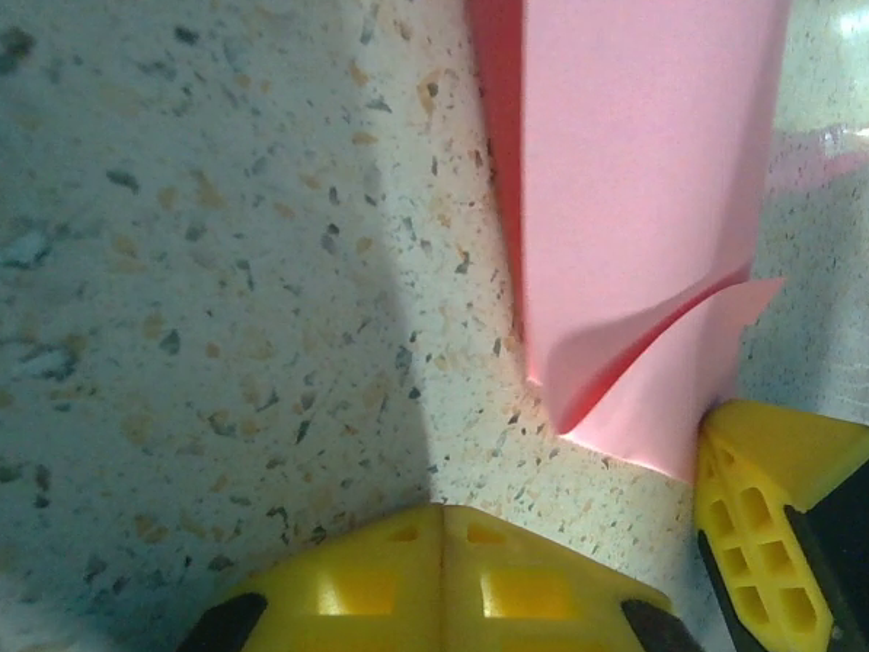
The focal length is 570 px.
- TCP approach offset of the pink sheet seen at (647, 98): 2.1 inches
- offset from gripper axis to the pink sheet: right 1.6 inches and up 2.5 inches
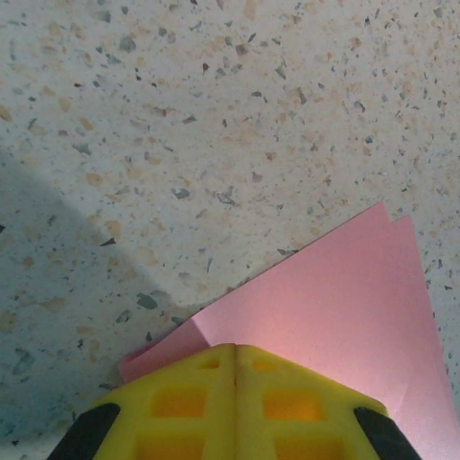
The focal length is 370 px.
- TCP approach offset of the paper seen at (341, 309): 0.9 inches
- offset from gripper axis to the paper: right 1.3 inches and up 0.0 inches
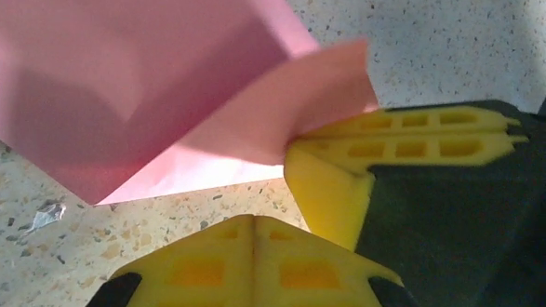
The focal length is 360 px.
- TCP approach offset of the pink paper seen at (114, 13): 1.7 inches
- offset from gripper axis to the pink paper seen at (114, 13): left 1.7 inches and up 1.9 inches
